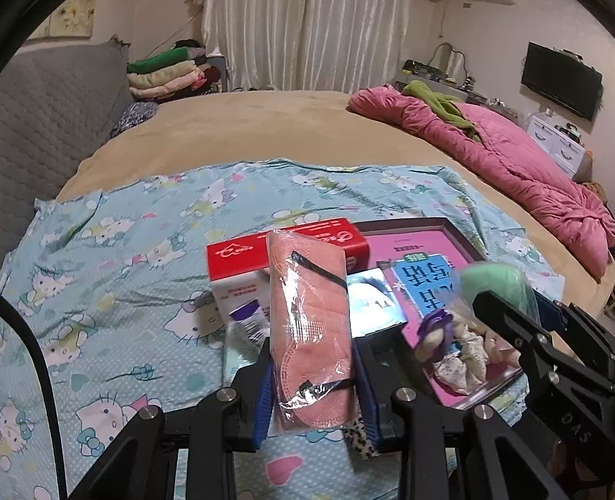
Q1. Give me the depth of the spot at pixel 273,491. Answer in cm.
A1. 15.9 centimetres.

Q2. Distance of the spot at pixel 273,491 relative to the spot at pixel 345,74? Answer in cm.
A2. 330.7 centimetres.

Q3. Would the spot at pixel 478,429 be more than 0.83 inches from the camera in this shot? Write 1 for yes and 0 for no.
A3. 1

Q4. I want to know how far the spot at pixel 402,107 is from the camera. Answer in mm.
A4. 958 millimetres.

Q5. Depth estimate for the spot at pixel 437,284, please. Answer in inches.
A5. 14.3 inches.

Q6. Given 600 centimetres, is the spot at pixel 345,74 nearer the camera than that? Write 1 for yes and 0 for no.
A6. 1

